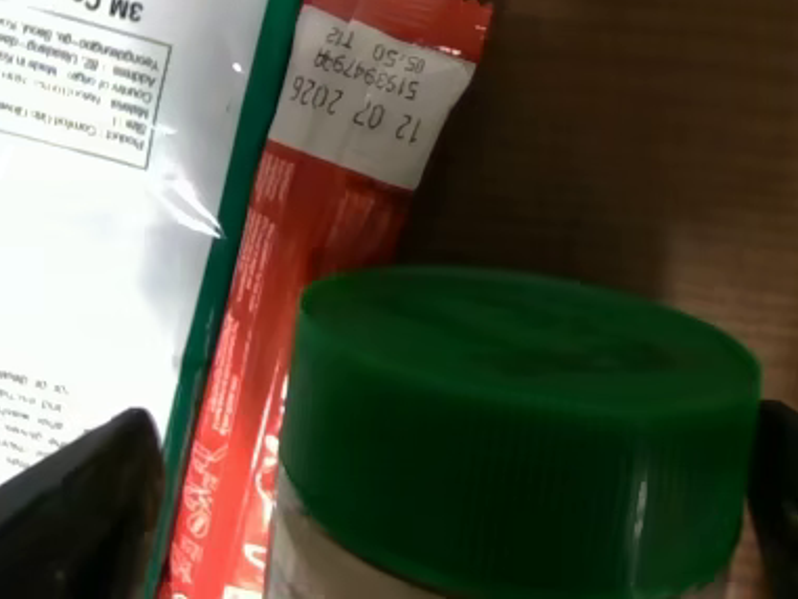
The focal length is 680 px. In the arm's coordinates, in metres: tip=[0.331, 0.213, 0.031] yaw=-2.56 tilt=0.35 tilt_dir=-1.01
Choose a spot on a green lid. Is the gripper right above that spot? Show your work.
Green lid: pixel (518, 419)
Where the gripper would land: (438, 468)
Error right in the picture ≈ 0.007 m
Error up in the picture ≈ 0.017 m
Picture right, in the arm's axes = (cos(yaw), sin(yaw)) = (cos(-2.56), sin(-2.56)) = (-0.836, -0.549)
Picture up, in the arm's axes = (-sin(yaw), cos(yaw)) = (0.549, -0.836)
Move = error right × picture right + error up × picture up = 0.007 × (-0.836, -0.549) + 0.017 × (0.549, -0.836) = (0.003, -0.018) m
New position = tip + move = (0.331, 0.213) + (0.003, -0.018) = (0.334, 0.195) m
Length of the move = √(0.003² + (-0.018)²) = 0.018 m
Lined up (within 0.02 m)? 0.018 < 0.02, so yes
